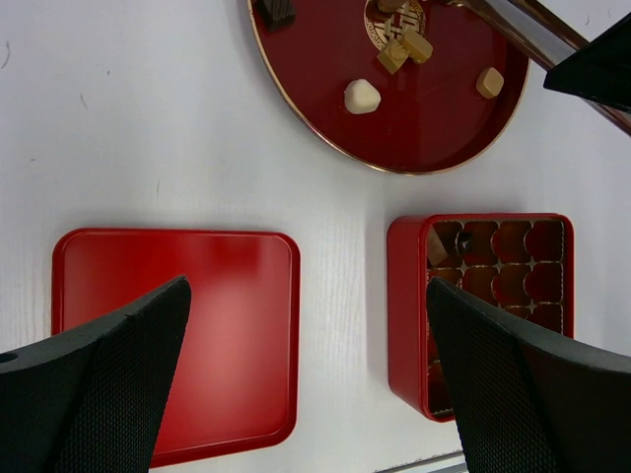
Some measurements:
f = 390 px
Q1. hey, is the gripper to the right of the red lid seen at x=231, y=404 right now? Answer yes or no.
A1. yes

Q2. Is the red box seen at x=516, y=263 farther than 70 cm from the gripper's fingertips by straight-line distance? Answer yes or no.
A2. no

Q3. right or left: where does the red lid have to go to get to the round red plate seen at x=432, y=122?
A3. right

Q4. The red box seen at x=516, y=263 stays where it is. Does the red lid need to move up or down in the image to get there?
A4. up

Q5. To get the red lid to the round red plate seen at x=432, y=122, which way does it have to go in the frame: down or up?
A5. up

